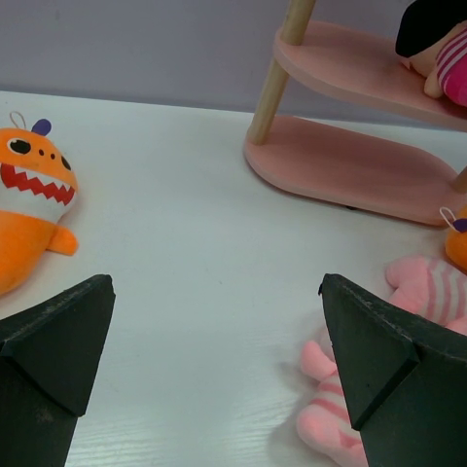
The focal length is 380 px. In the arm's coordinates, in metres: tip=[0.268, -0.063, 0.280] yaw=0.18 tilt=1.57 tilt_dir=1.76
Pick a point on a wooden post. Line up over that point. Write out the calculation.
Wooden post: pixel (275, 72)
Where the gripper would land: (170, 436)
Gap right in the picture ≈ 0.087 m
Gap up in the picture ≈ 0.414 m
Picture right, in the arm's axes = (cos(yaw), sin(yaw)) = (cos(0.18), sin(0.18)) = (0.984, 0.179)
Picture up, in the arm's axes = (-sin(yaw), cos(yaw)) = (-0.179, 0.984)
Move = gap right × picture right + gap up × picture up = 0.087 × (0.984, 0.179) + 0.414 × (-0.179, 0.984) = (0.012, 0.423) m
New position = tip + move = (0.268, -0.063) + (0.012, 0.423) = (0.280, 0.360) m
Distance to move = √(0.012² + 0.423²) = 0.423 m
Lined up to begin with (within 0.02 m)? 0.423 ≥ 0.02, so no
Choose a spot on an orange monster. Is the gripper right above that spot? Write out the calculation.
Orange monster: pixel (20, 185)
Where the gripper would land: (170, 436)
Gap right in the picture ≈ -0.187 m
Gap up in the picture ≈ 0.217 m
Picture right, in the arm's axes = (cos(yaw), sin(yaw)) = (cos(0.18), sin(0.18)) = (0.984, 0.179)
Picture up, in the arm's axes = (-sin(yaw), cos(yaw)) = (-0.179, 0.984)
Move = gap right × picture right + gap up × picture up = -0.187 × (0.984, 0.179) + 0.217 × (-0.179, 0.984) = (-0.223, 0.180) m
New position = tip + move = (0.268, -0.063) + (-0.223, 0.180) = (0.045, 0.117) m
Distance to move = √((-0.223)² + 0.180²) = 0.287 m
Lined up (within 0.02 m)? 0.287 ≥ 0.02, so no
